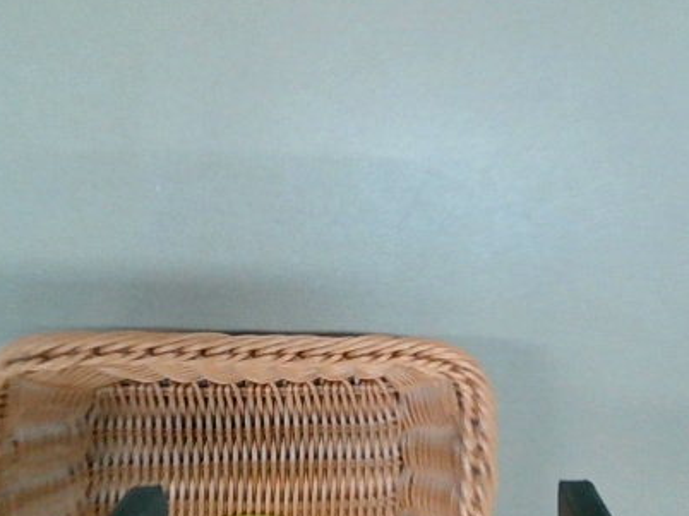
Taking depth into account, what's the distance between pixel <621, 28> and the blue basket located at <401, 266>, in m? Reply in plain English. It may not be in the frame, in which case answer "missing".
missing
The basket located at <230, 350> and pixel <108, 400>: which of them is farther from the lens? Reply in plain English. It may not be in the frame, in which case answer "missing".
Between the basket located at <230, 350> and pixel <108, 400>, the greater distance from the camera belongs to pixel <108, 400>.
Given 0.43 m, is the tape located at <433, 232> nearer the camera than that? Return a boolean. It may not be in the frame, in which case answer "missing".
missing
